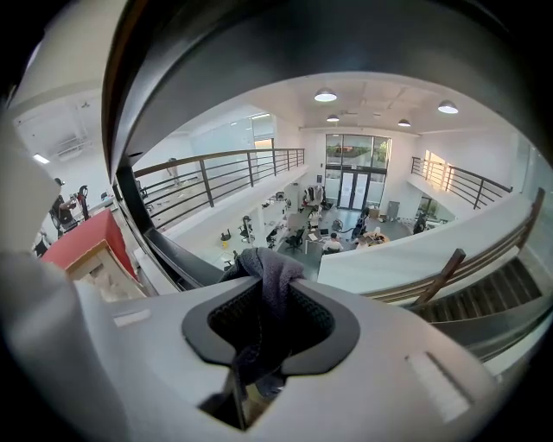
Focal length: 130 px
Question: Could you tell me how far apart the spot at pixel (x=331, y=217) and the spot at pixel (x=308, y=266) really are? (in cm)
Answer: 304 centimetres

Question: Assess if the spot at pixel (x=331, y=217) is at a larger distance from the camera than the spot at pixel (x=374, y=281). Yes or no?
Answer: yes

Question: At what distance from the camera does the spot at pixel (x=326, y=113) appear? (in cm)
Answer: 385 centimetres

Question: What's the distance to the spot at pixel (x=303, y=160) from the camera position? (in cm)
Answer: 603 centimetres

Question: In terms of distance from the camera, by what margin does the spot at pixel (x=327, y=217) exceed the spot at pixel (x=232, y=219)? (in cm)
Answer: 387 centimetres

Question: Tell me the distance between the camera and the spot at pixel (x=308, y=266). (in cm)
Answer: 375 centimetres

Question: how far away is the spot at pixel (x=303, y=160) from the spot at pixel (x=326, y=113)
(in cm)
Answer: 244 centimetres

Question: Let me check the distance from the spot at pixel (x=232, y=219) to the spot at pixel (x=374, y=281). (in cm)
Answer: 242 centimetres

